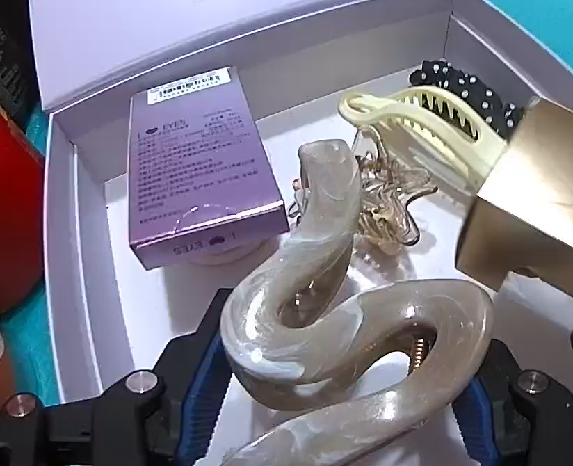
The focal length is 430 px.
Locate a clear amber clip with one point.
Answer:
[391,212]

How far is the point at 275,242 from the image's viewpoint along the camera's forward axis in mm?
183

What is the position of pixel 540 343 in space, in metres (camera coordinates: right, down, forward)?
(0.096, 0.046, 0.140)

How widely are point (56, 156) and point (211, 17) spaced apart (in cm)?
9.4

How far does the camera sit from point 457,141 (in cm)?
15.9

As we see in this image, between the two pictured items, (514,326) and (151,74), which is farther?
(151,74)

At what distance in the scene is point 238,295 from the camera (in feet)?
0.323

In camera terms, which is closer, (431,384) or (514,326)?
(431,384)

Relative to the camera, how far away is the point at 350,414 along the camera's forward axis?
85mm

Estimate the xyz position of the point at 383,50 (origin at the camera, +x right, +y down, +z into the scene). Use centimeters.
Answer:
(5.1, -9.8, 21.1)

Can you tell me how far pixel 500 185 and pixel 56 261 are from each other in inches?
5.59

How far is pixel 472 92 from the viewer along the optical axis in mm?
182

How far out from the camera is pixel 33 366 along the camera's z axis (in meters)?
0.174

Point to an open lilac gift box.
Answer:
(71, 247)

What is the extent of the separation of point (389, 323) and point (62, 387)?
9.5cm

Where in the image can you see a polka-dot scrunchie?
[474, 87]

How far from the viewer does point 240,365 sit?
89mm

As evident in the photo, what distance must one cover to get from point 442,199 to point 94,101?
166 millimetres

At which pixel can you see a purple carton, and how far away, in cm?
[203, 170], 14.0 cm

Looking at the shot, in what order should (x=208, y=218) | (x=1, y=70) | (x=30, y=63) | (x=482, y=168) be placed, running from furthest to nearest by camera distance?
(x=30, y=63) → (x=1, y=70) → (x=482, y=168) → (x=208, y=218)

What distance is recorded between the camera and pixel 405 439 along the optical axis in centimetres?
13.9
